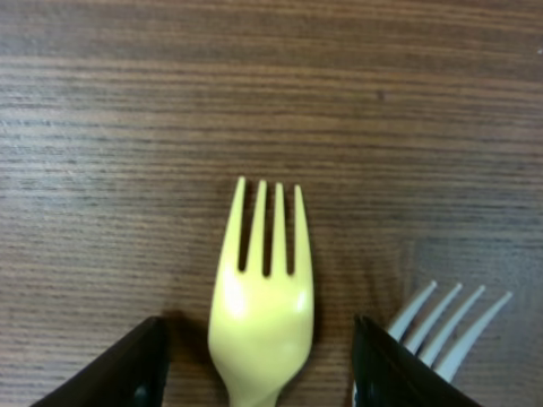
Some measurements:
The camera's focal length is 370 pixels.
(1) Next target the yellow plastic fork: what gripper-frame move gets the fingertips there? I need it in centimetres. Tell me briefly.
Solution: Looks like 0.1 cm right, 0.8 cm up and 0.2 cm forward.
